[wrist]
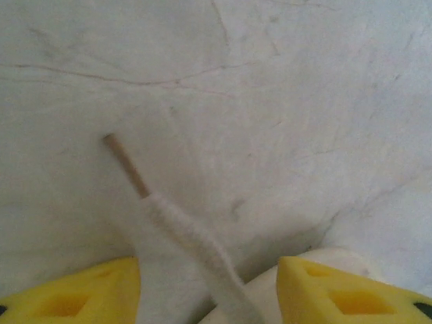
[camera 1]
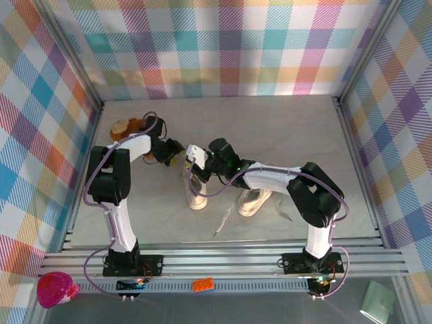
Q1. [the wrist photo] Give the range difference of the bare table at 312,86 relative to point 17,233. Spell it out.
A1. Thirty-two millimetres.

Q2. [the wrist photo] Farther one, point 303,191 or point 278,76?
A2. Point 303,191.

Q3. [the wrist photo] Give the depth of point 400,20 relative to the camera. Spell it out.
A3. One hundred fourteen millimetres.

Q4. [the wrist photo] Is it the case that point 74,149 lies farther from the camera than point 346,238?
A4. No.

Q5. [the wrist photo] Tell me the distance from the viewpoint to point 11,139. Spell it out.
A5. Sixty-two millimetres.

